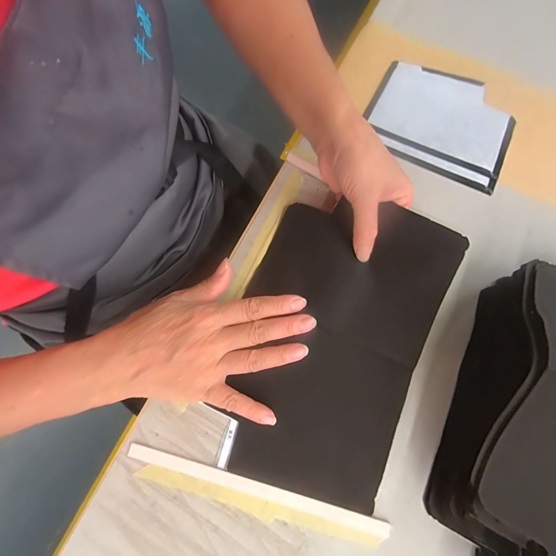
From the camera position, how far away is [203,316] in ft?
0.800

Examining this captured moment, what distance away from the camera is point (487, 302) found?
0.284 metres

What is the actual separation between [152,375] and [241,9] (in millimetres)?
332

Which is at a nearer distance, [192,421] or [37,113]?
[37,113]

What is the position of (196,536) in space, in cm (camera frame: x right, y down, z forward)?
(-6.4, 20.4, 23.3)

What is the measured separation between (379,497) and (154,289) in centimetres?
31.2

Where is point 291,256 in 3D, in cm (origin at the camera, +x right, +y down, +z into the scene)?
(1.4, -2.2, 30.6)

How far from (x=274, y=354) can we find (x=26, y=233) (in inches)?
7.82

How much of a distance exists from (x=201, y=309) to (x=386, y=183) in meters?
0.191

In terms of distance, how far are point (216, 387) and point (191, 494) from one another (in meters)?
0.086

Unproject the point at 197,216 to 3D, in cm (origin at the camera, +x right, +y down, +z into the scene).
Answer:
(-9.9, -7.7, 36.6)

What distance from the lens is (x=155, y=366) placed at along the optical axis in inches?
9.08

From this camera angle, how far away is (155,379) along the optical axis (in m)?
0.234

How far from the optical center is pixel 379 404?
0.882 ft

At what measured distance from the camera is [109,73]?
0.621 feet

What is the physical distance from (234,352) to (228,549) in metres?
0.150

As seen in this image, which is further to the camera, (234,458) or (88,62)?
(234,458)

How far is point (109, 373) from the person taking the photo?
0.225 meters

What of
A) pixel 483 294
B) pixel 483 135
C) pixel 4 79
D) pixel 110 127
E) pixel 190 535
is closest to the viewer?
pixel 4 79

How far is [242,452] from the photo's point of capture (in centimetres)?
25.1

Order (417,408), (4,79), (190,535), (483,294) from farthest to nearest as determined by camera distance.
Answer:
(483,294) > (417,408) > (190,535) > (4,79)

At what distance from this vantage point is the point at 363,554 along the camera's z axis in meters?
0.233

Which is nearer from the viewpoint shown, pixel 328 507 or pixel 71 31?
pixel 71 31
